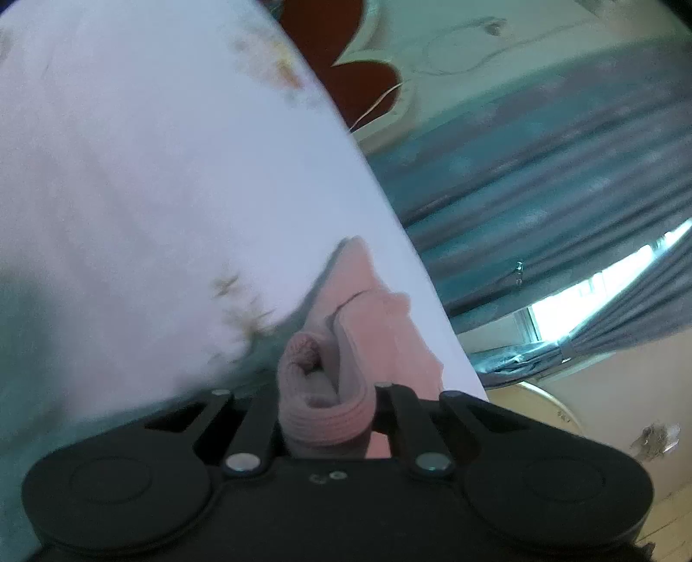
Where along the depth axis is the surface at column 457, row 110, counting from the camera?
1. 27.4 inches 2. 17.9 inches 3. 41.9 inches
3.
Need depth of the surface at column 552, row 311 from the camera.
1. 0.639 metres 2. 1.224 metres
2.
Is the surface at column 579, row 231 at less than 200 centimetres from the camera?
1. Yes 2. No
1.
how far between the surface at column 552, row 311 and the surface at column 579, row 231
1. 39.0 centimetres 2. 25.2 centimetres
1.
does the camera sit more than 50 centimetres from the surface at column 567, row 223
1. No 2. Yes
2.
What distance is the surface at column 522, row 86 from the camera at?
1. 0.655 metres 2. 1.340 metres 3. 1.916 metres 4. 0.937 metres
4.
